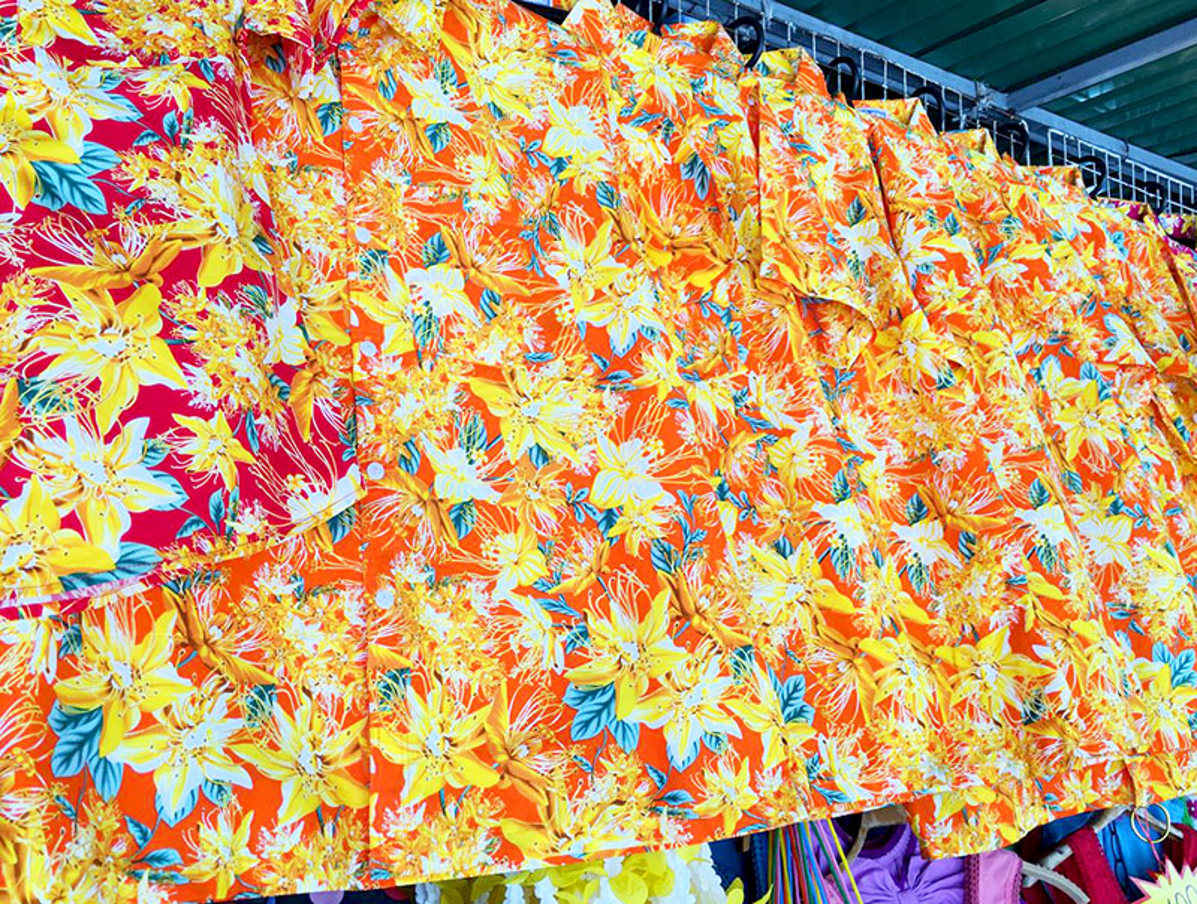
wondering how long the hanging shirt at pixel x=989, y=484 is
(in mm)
Best guess, 680 mm.
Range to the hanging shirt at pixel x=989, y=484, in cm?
Roughly 124.2 cm from the viewpoint.
